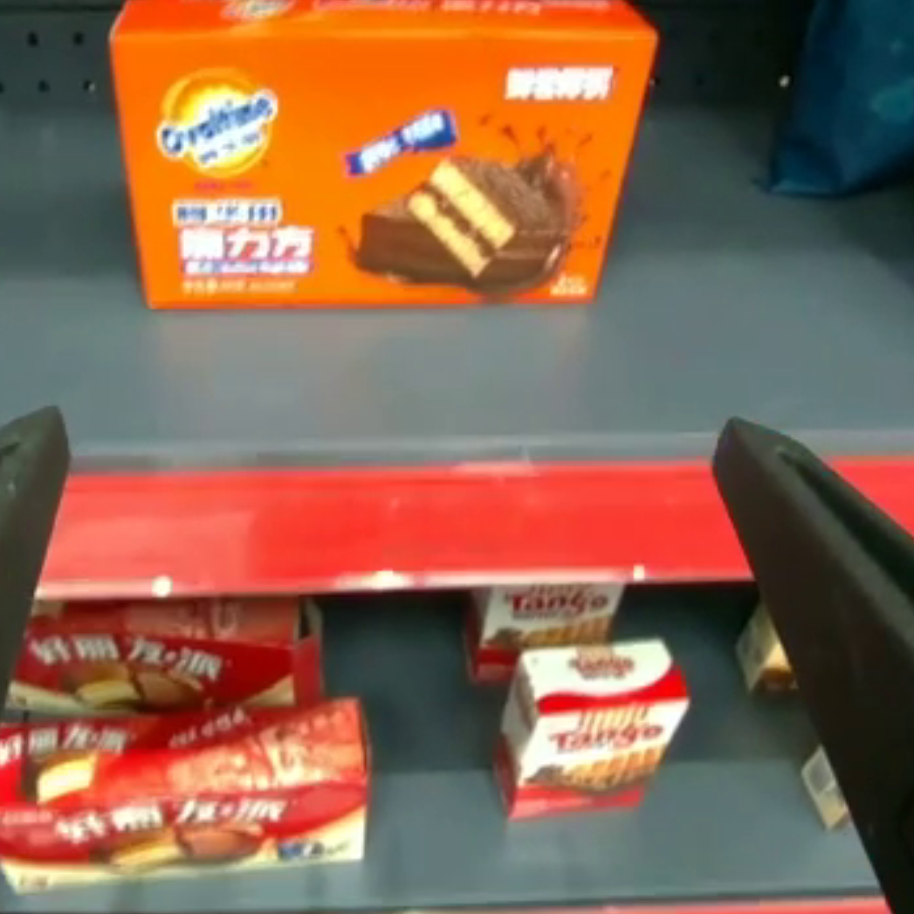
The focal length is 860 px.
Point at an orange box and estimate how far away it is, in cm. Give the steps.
Pixel: (378, 140)
Endpoints: (124, 151), (629, 151)
Span in the image = 629 - 124 = 505 px
True span ≈ 17.5 cm
Distance from the camera = focal length * true span / span in the image = 860 * 17.5 / 505 = 29.8 cm
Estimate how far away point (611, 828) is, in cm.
59.6
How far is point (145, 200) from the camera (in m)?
0.305
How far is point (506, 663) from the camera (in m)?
0.658
